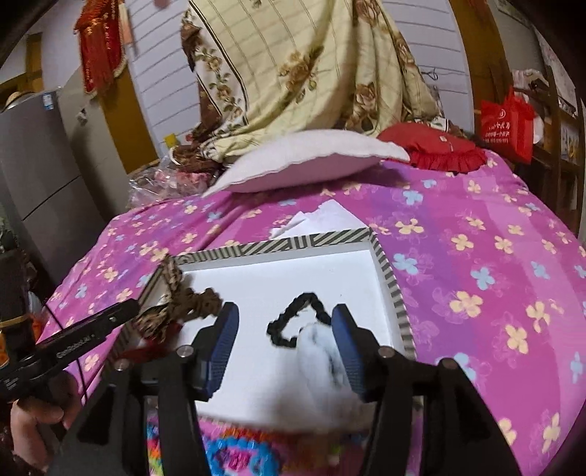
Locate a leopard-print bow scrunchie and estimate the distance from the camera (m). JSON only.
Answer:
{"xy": [176, 293], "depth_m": 0.285}

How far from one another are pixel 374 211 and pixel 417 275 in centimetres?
16.3

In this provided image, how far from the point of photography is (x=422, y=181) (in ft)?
1.314

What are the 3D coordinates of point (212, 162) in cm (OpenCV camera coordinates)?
(-27.9, -35.0, 80.8)

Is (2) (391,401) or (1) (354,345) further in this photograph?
(1) (354,345)

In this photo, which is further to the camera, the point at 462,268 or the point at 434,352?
the point at 462,268

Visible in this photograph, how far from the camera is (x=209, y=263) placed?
1.095 feet

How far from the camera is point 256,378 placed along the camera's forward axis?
0.620 ft

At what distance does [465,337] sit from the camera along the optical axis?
0.510ft

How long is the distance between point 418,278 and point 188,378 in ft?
0.847

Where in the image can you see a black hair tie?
(293, 322)

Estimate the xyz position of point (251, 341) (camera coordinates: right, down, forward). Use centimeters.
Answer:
(-3.4, 9.7, 22.6)

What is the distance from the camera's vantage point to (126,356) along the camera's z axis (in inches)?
7.30

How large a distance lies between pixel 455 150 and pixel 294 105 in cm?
59.6

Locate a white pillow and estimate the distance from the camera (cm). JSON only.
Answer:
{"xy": [304, 161], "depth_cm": 39.8}

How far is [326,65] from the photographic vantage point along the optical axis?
59.1 centimetres

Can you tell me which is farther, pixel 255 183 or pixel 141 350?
pixel 255 183

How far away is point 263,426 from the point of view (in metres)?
0.149

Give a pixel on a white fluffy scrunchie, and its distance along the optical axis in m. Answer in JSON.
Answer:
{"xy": [322, 355], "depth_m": 0.151}

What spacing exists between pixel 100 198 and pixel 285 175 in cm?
176.6

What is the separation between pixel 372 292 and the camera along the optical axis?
236 mm

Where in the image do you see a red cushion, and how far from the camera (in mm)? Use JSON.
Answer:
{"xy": [436, 147], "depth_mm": 425}
